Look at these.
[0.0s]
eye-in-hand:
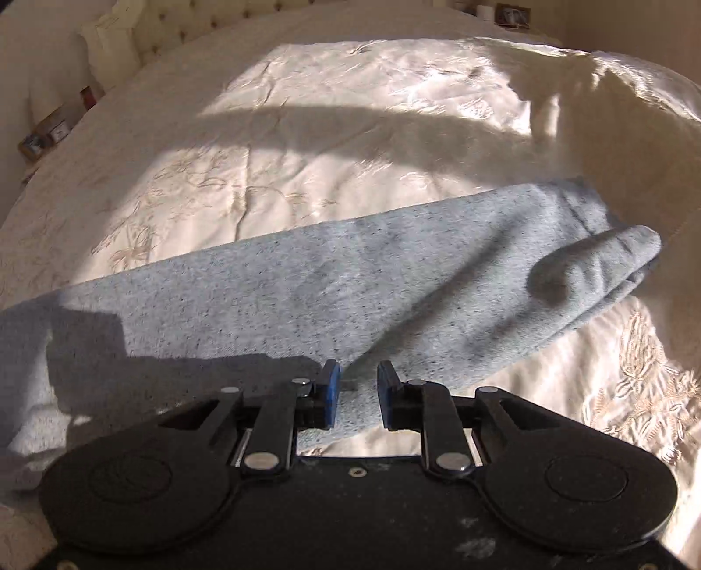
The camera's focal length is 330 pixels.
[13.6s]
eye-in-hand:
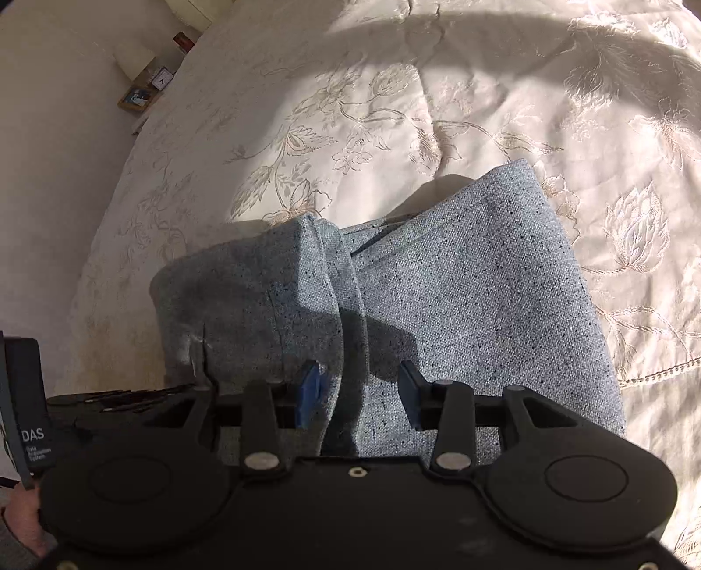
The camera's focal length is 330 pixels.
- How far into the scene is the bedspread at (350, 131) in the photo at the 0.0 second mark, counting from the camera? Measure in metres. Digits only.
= 0.377
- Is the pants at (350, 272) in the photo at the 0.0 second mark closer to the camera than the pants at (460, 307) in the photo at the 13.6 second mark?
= no
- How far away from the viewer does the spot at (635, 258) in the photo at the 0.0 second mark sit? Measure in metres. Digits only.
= 0.199
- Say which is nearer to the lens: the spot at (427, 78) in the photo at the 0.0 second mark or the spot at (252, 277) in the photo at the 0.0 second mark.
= spot at (252, 277) in the photo at the 0.0 second mark
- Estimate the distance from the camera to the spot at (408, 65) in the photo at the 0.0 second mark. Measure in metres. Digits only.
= 0.553
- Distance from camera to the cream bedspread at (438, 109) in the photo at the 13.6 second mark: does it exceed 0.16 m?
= yes
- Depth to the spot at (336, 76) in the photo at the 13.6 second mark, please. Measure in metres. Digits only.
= 0.327
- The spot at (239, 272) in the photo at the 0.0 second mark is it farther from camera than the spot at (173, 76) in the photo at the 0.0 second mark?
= no
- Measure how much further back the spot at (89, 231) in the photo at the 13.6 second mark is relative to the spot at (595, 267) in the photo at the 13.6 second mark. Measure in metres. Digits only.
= 1.007
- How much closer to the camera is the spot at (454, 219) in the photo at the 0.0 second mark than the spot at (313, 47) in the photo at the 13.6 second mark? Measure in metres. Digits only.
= 0.131
